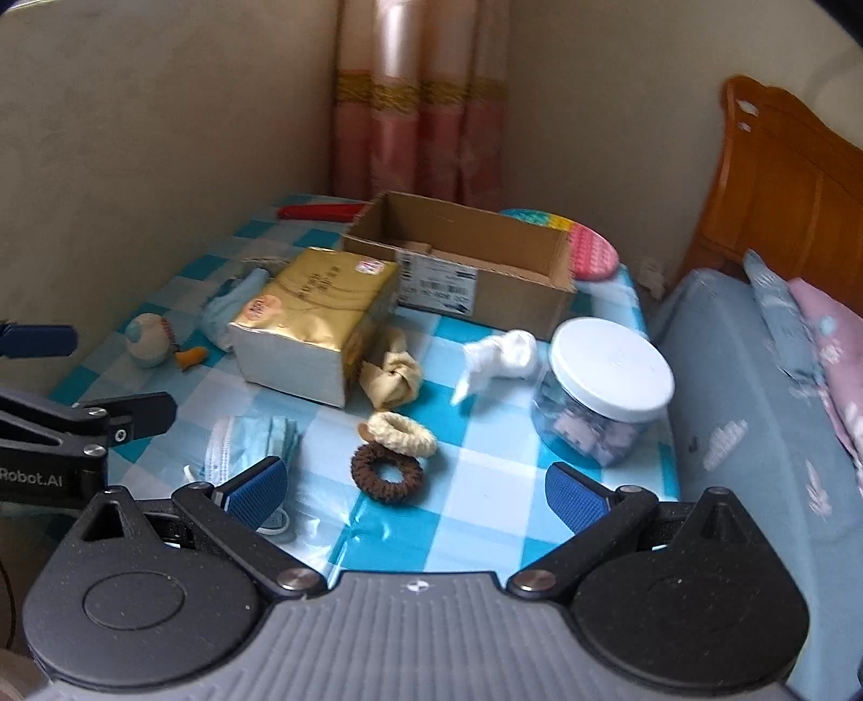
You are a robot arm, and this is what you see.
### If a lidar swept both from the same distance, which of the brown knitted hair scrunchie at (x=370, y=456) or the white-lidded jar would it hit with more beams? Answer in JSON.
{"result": "the white-lidded jar"}

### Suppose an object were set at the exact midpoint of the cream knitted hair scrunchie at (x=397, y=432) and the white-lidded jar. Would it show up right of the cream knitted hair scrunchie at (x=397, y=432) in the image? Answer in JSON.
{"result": "yes"}

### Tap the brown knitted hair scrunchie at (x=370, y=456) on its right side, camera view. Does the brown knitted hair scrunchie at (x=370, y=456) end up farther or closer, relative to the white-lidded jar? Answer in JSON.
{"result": "farther"}

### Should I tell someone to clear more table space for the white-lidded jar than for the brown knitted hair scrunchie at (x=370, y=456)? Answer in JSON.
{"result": "yes"}

